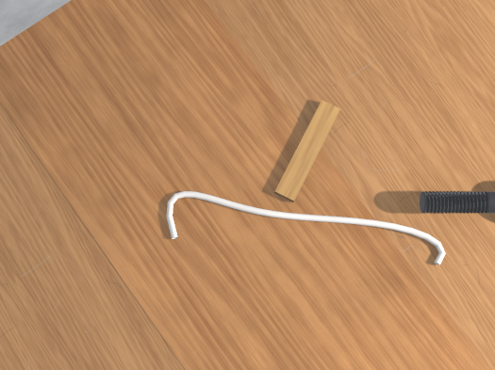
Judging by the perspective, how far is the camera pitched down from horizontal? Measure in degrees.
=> about 77°
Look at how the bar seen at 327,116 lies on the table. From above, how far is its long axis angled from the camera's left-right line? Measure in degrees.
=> about 63°
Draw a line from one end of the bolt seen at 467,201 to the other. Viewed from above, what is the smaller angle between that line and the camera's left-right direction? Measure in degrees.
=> about 1°
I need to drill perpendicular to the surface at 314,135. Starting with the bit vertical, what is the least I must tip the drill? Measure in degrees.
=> about 0°
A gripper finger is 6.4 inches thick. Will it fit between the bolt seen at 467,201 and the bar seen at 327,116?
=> no
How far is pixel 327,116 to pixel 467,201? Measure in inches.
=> about 5.7 inches
